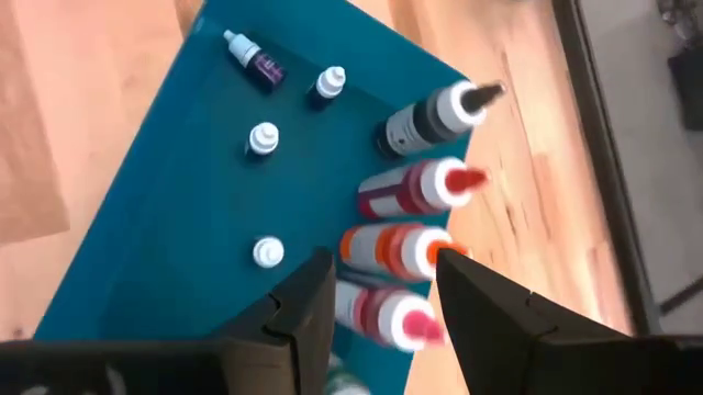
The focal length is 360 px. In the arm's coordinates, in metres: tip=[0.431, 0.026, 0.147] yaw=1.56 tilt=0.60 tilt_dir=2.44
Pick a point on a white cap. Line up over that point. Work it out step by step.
White cap: pixel (269, 246)
Going straight down, the gripper lands at: (283, 244)
Gap right in the image ≈ -0.010 m
Gap up in the image ≈ -0.001 m
Image right, in the arm's axes = (cos(yaw), sin(yaw)) = (cos(1.56), sin(1.56)) = (0.011, 1.000)
Image up, in the arm's axes = (-sin(yaw), cos(yaw)) = (-1.000, 0.011)
Move = gap right · image right + gap up · image up = -0.010 · (0.011, 1.000) + (-0.001) · (-1.000, 0.011) = (0.001, -0.010) m
Goal = tip + move = (0.431, 0.026) + (0.001, -0.010) = (0.432, 0.016) m
Length of the move = √(0.001² + (-0.010)²) = 0.010 m
Lined up already (within 0.02 m)? 0.010 < 0.02, so yes
